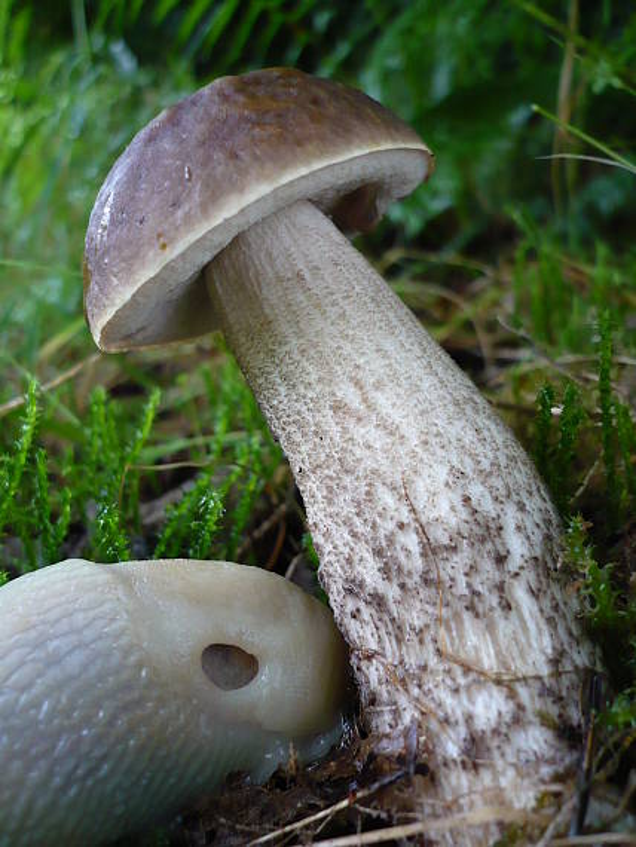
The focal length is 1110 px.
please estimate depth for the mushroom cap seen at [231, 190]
In this image, the depth of the mushroom cap seen at [231, 190] is roughly 15.0 centimeters.

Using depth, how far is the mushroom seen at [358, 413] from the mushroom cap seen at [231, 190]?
The segment joining the mushroom seen at [358, 413] and the mushroom cap seen at [231, 190] has a length of 3.6 centimeters.

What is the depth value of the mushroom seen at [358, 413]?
From the lens, the mushroom seen at [358, 413] is about 15.8 centimeters away.

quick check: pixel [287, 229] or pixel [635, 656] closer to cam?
In the depth comparison of pixel [287, 229] and pixel [635, 656], the closer one is pixel [635, 656].

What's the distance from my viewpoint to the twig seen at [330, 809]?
The depth of the twig seen at [330, 809] is 13.9 centimeters.

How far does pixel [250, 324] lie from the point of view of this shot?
From the viewpoint of this photo, pixel [250, 324] is 16.8 centimeters away.

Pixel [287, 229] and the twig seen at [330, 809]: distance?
The distance from pixel [287, 229] to the twig seen at [330, 809] is 8.3 centimeters.

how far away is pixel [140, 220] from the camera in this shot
From the viewpoint of this photo, pixel [140, 220] is 15.4 centimeters away.

